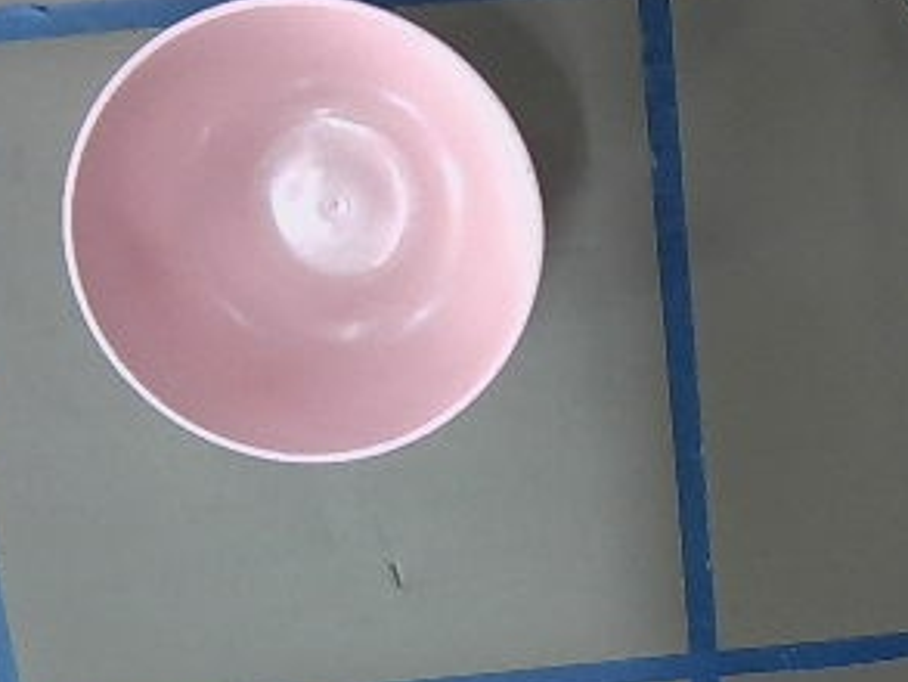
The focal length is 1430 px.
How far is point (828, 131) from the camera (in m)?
0.458
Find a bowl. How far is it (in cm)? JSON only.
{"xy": [308, 227], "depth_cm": 45.0}
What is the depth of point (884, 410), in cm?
47.9
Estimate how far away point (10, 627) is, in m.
0.486
